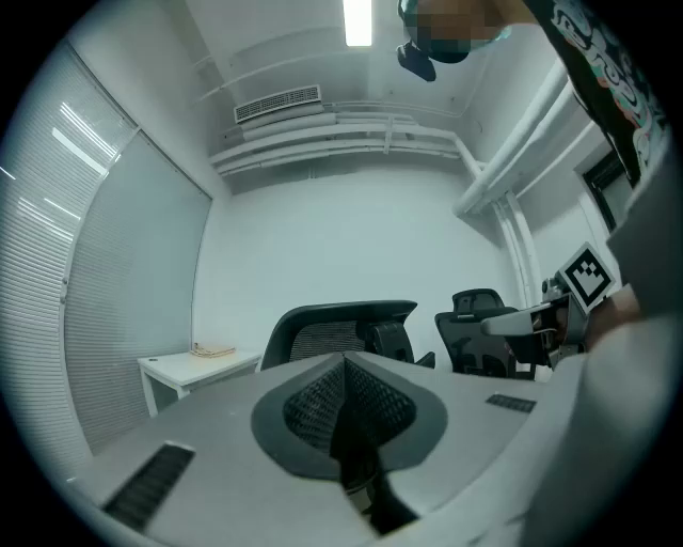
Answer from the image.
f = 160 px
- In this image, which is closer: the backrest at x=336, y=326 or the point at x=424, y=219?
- the backrest at x=336, y=326
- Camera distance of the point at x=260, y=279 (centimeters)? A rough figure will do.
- 145 centimeters
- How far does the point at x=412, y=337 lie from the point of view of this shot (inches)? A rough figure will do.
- 49 inches
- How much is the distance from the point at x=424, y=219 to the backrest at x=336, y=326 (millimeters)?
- 1654 millimeters
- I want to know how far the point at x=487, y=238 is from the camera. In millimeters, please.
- 1407 millimeters
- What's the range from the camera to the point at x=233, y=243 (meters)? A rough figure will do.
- 1.57 meters
